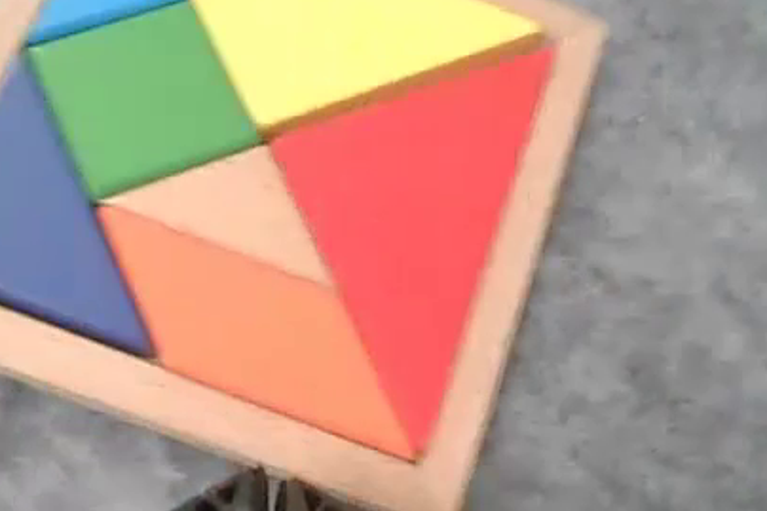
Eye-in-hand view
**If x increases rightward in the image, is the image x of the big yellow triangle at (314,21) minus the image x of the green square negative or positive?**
positive

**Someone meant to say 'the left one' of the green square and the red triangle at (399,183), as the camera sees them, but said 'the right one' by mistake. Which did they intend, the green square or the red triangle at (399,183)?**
the green square

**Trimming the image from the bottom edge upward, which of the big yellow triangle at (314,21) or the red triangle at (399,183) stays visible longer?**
the big yellow triangle

